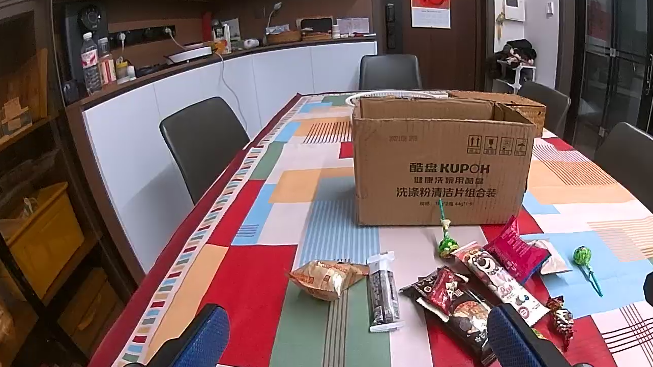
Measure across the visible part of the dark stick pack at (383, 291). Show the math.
True size ≈ 3.2 cm
Edges: (367, 293), (398, 291)
Size in pixels = √((398 - 367)² + (293 - 291)²) = 31 px
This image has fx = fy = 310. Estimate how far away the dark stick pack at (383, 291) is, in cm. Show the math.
Depth = focal length × true size / size in pixels = 310 × 3.2 / 31 = 32.0 cm
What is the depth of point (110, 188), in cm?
76.9
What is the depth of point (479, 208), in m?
0.398
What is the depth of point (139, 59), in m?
1.241
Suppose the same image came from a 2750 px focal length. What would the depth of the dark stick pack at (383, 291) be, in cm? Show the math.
Depth = focal length × true size / size in pixels = 2750 × 3.2 / 31 = 283.9 cm
